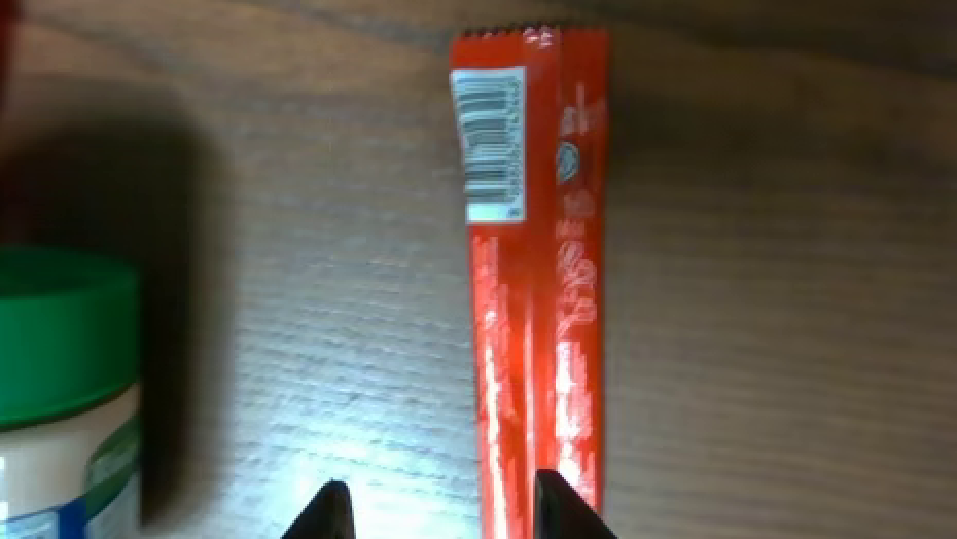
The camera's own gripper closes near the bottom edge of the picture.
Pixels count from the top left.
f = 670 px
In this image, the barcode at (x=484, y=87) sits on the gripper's right.
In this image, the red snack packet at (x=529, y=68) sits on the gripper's right.
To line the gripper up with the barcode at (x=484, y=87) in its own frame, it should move 1cm to the right and 5cm up.
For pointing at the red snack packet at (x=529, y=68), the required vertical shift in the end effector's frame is up.
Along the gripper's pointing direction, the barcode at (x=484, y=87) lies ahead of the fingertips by 8cm.
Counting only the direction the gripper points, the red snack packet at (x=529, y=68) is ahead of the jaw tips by 8cm.
